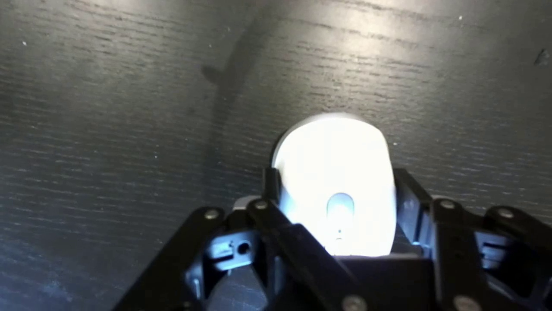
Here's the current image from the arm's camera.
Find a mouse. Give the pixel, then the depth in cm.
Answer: [340, 150], 15.2 centimeters
